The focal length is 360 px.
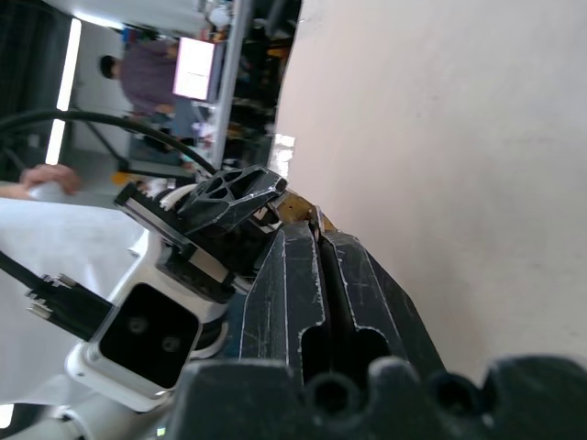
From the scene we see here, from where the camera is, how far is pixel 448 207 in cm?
19.9

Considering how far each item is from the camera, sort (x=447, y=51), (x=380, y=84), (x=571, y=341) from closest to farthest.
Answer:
(x=571, y=341)
(x=447, y=51)
(x=380, y=84)

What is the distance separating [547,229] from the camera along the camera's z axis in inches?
5.84

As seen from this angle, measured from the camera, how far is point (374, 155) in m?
0.279

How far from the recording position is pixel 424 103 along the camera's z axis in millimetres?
233

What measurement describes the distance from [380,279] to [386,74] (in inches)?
9.89

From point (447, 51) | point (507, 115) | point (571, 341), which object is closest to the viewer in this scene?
point (571, 341)

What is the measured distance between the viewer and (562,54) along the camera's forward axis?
6.00 inches

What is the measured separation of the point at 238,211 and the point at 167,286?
0.054m

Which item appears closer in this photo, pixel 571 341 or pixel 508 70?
pixel 571 341

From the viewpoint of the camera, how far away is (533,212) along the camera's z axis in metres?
0.155

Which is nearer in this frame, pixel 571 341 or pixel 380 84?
pixel 571 341

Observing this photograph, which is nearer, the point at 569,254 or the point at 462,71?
the point at 569,254

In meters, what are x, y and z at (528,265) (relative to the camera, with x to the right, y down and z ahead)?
(0.102, 0.019, 0.153)

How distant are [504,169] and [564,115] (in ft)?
0.102

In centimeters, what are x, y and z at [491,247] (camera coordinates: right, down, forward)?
(9.5, 1.3, 17.1)

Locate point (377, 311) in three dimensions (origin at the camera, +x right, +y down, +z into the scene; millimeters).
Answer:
(15, 16, 63)

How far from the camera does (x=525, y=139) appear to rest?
163mm

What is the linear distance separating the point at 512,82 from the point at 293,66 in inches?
15.60

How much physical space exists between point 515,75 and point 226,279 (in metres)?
0.169

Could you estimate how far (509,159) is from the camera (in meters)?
0.168

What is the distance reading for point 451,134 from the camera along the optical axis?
0.205 m

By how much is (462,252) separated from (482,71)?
0.097 m
